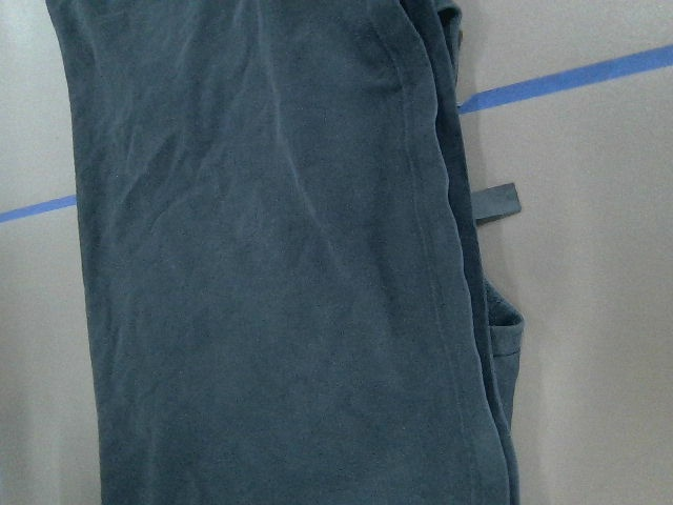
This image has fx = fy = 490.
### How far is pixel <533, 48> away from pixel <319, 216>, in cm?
approx. 15.4 centimetres

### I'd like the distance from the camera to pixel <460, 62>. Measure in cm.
approx. 28.2 centimetres

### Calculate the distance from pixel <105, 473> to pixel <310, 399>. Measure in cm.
approx. 22.8 centimetres

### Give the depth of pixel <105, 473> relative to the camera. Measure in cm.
approx. 41.7 centimetres

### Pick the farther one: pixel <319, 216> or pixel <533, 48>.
pixel <319, 216>

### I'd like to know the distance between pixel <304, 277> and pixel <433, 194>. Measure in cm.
approx. 10.1 centimetres

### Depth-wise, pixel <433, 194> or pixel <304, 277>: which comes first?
pixel <433, 194>

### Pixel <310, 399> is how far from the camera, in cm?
approx. 31.8 centimetres

